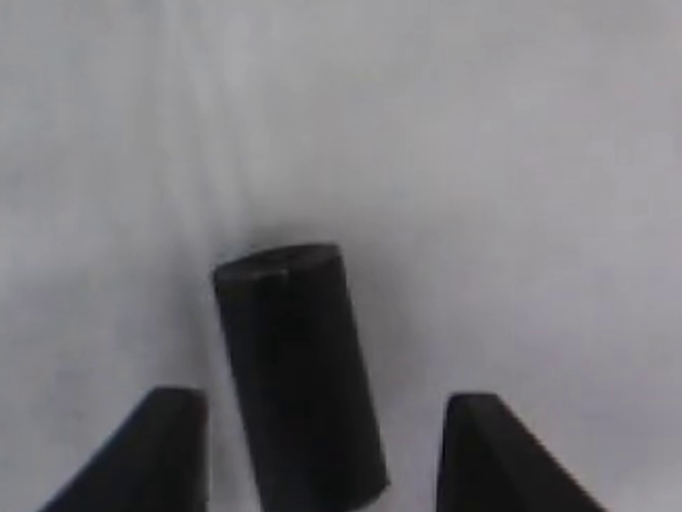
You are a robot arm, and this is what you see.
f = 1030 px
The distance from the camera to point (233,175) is 14.1 cm.
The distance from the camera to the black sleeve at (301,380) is 13.1 cm.
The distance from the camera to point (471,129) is 15.1 cm.
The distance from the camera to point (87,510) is 8.8 cm.
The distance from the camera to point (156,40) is 13.6 cm.
